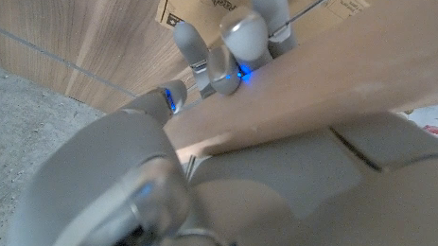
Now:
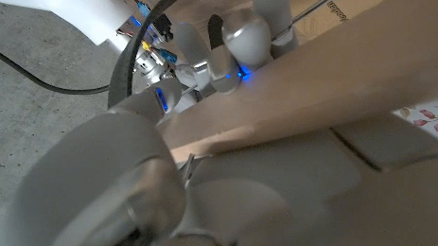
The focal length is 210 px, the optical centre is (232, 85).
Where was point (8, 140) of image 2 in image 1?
out of view
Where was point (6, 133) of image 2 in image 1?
out of view
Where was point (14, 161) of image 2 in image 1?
out of view
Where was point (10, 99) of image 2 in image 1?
out of view
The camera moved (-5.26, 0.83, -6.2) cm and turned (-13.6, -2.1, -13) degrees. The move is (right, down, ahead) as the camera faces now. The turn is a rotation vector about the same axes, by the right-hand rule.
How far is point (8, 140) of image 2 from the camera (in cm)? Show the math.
Match in image 1: out of view, so can't triangulate
Estimated depth: about 56.1 cm
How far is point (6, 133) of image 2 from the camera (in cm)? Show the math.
Match in image 1: out of view, so can't triangulate
Estimated depth: about 55.8 cm
